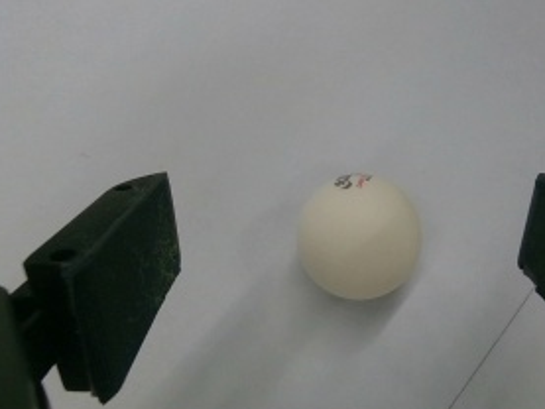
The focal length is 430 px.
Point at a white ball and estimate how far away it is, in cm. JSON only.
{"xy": [359, 236], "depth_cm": 12.0}
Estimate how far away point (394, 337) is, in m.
0.15
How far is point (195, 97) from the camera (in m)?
0.18
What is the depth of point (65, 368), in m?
0.07
